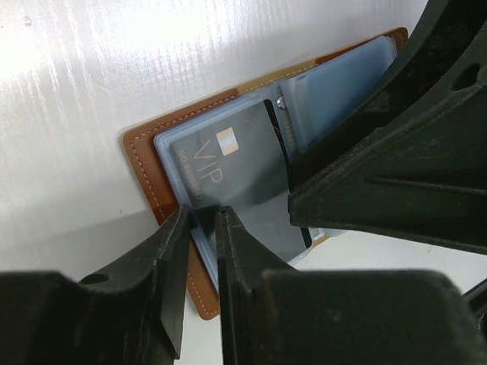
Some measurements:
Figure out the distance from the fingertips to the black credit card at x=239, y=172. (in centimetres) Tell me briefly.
The distance from the fingertips to the black credit card at x=239, y=172 is 2.5cm.
